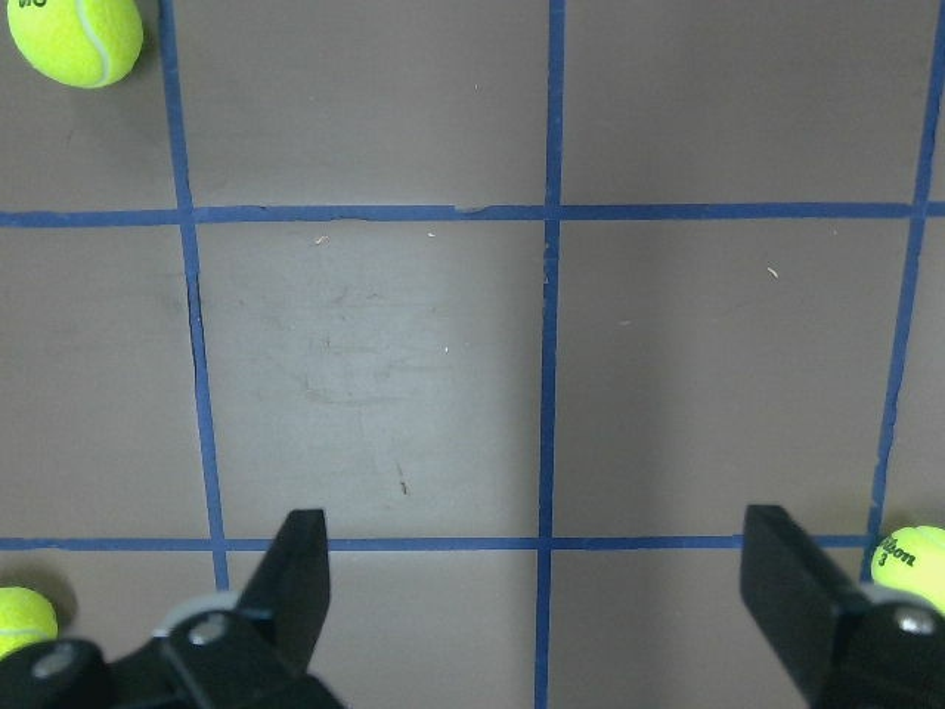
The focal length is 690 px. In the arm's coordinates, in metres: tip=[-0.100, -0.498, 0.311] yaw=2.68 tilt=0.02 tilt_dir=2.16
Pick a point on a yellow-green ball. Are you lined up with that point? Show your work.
Yellow-green ball: at (83, 43)
Spot straight below the gripper: (504, 309)
Gap right in the image ≈ -0.230 m
Gap up in the image ≈ 0.161 m
Image right, in the arm's axes = (cos(yaw), sin(yaw)) = (cos(2.68), sin(2.68)) = (-0.895, 0.445)
Image up, in the arm's axes = (-sin(yaw), cos(yaw)) = (-0.445, -0.895)
Move = gap right · image right + gap up · image up = -0.230 · (-0.895, 0.445) + 0.161 · (-0.445, -0.895) = (0.134, -0.246) m
Target = tip + move = (-0.100, -0.498) + (0.134, -0.246) = (0.034, -0.744) m
Distance to move = √(0.134² + (-0.246)²) = 0.280 m
Lined up (within 0.02 m)? 0.280 ≥ 0.02, so no
